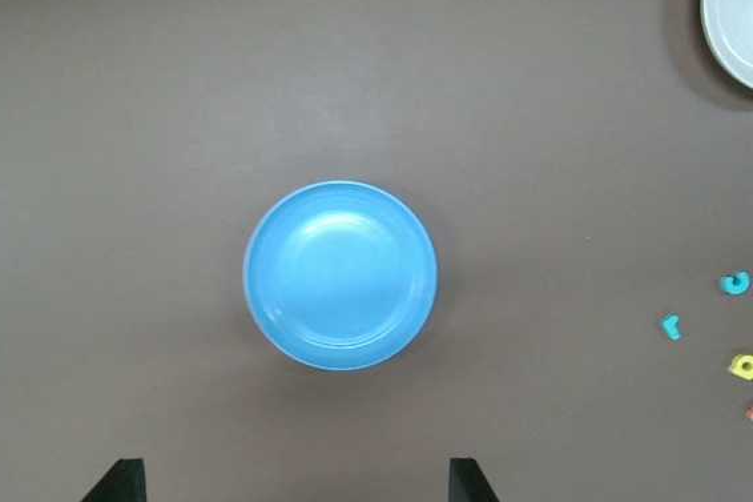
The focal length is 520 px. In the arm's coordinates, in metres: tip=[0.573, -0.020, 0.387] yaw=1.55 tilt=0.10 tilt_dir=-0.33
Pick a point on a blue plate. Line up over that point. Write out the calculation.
Blue plate: pixel (341, 276)
Where the gripper would land: (332, 266)
Error right in the picture ≈ 0.009 m
Error up in the picture ≈ -0.010 m
Picture right, in the arm's axes = (cos(yaw), sin(yaw)) = (cos(1.55), sin(1.55)) = (0.021, 1.000)
Picture up, in the arm's axes = (-sin(yaw), cos(yaw)) = (-1.000, 0.021)
Move = error right × picture right + error up × picture up = 0.009 × (0.021, 1.000) + (-0.010) × (-1.000, 0.021) = (0.010, 0.009) m
Target = tip + move = (0.573, -0.020) + (0.010, 0.009) = (0.583, -0.011) m
Distance to move = √(0.010² + 0.009²) = 0.013 m
Lined up to begin with (within 0.02 m)? 0.013 < 0.02, so yes
